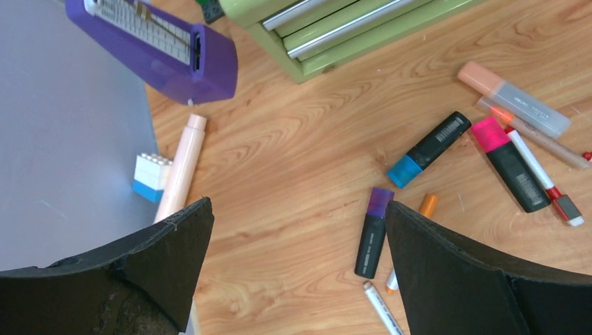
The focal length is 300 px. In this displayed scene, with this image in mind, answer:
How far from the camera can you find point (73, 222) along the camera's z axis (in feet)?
1.240

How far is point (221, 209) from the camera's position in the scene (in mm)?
441

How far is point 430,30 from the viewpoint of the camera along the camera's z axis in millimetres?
363

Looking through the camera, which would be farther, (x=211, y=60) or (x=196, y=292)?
(x=196, y=292)

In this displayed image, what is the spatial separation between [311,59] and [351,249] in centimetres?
24.7

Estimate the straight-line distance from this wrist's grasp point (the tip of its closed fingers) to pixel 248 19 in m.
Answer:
0.197

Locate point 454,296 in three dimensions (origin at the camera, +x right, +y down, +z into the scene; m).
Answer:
(0.043, 0.035, 0.084)

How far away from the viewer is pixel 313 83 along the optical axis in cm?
40.9

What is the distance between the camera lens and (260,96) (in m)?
0.437

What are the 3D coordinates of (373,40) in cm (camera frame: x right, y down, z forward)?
(8.9, -16.0, 36.9)

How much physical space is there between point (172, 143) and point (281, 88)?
20.1 cm

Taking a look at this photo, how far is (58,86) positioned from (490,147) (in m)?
0.558

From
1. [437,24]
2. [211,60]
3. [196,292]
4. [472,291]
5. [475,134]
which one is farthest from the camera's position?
[196,292]

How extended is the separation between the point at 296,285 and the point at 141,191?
0.277m

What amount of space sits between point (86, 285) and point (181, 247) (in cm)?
4.9

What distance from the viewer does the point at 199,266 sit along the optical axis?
0.422 feet

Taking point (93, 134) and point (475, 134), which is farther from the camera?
point (93, 134)

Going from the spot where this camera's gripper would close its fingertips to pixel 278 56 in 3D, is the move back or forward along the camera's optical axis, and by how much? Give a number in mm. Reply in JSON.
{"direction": "forward", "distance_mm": 190}

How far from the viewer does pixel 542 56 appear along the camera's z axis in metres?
0.320

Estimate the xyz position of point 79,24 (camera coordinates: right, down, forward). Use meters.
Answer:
(-0.222, -0.147, 0.299)

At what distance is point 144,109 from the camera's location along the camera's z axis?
21.97 inches

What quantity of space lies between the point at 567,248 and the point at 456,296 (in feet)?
1.020

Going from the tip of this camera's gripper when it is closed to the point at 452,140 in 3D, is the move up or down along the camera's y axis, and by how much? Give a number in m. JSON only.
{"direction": "up", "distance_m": 0.050}

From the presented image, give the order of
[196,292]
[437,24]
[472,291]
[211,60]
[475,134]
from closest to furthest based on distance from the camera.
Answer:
[472,291], [475,134], [437,24], [211,60], [196,292]

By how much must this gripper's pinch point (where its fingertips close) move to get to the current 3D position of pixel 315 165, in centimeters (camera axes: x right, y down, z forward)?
(1.9, -2.5, 24.8)

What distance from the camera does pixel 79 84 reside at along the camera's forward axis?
45.0 centimetres

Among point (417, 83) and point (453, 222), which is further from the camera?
point (417, 83)
